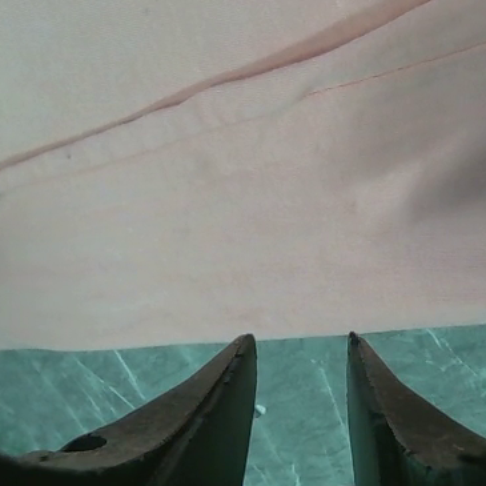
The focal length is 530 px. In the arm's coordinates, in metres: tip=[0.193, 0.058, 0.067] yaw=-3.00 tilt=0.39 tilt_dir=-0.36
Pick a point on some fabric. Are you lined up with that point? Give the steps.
Fabric: at (326, 151)
Where the gripper would land: (359, 236)
Error right in the image ≈ -0.013 m
Error up in the image ≈ 0.032 m
Image right, in the arm's axes = (cos(yaw), sin(yaw)) = (cos(-3.00), sin(-3.00)) = (-0.990, -0.141)
Image up, in the arm's axes = (-sin(yaw), cos(yaw)) = (0.141, -0.990)
Move = error right × image right + error up × image up = -0.013 × (-0.990, -0.141) + 0.032 × (0.141, -0.990) = (0.017, -0.030) m
Goal = tip + move = (0.193, 0.058) + (0.017, -0.030) = (0.210, 0.028) m
Length of the move = √(0.017² + (-0.030)²) = 0.034 m
Lined up (within 0.02 m)? 0.034 ≥ 0.02, so no
